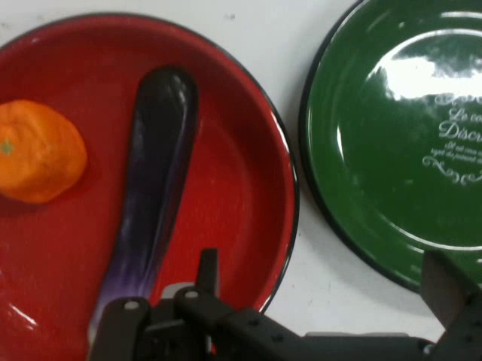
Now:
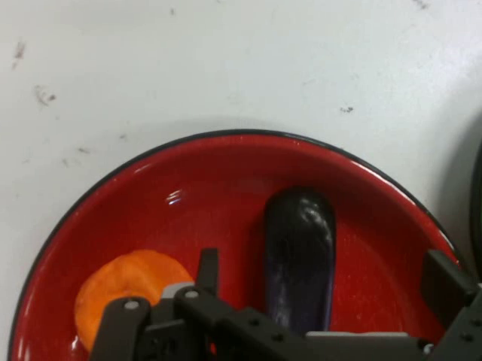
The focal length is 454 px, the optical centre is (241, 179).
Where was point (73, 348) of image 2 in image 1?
out of view
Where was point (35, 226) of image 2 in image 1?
out of view
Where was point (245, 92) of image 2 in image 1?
out of view
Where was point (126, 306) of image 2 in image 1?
on the gripper
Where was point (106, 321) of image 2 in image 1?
on the gripper
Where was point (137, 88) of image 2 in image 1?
out of view
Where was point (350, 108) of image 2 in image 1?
[233, 16]
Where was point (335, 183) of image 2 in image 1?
[203, 69]
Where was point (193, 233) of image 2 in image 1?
[88, 103]
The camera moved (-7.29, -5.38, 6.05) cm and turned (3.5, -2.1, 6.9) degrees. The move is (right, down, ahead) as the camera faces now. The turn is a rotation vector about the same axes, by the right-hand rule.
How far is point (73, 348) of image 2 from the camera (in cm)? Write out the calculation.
Same point in image 1: out of view, so can't triangulate
Depth by eye ≈ 25.6 cm
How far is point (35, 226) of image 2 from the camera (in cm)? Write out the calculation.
Same point in image 1: out of view, so can't triangulate
Depth by eye ≈ 28.4 cm
